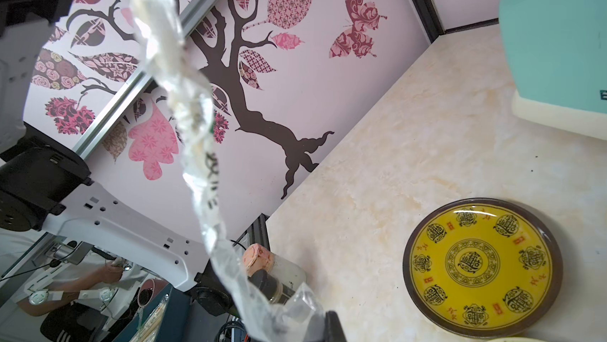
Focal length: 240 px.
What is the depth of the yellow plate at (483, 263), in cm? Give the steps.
Actual size ≈ 14.4 cm
Edges: (482, 198), (482, 337)
Size in pixels = 337 − 198 = 139 px
Distance = focal length × actual size ÷ size in pixels = 240 × 14.4 ÷ 139 = 24.9 cm
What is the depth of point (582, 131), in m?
0.26
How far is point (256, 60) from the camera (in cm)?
61.2
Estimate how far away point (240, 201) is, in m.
0.73
